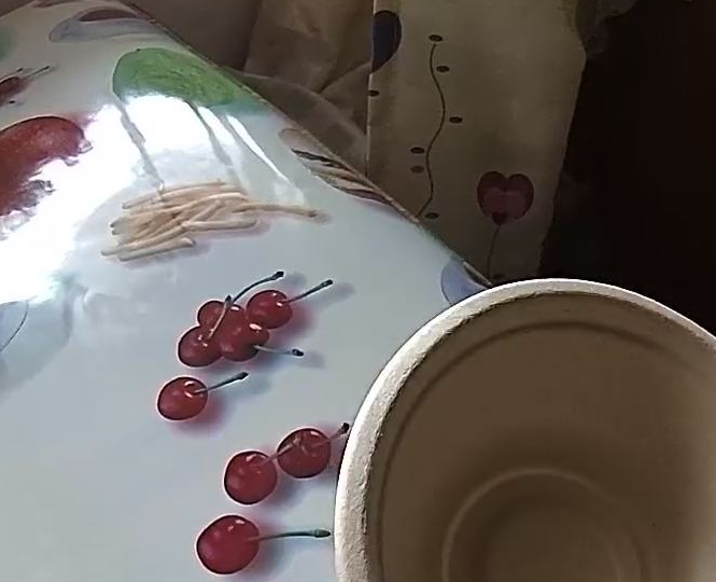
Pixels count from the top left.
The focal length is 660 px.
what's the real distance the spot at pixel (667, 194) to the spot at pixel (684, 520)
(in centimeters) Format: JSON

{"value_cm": 76.4}

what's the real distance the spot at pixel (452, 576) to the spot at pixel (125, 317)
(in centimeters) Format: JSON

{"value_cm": 16.2}

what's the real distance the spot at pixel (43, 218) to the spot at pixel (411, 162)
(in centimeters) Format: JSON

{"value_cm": 26.8}

